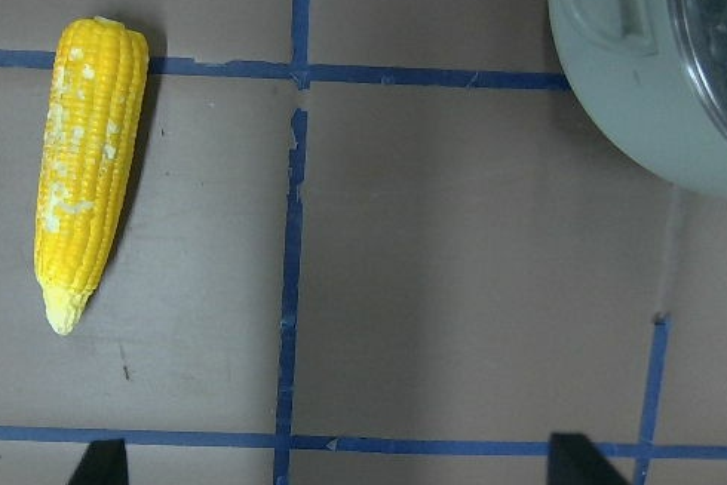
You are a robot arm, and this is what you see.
Q1. Quick one: fingertip distance to the corn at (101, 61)? I need it in cm.
A1. 26.0 cm

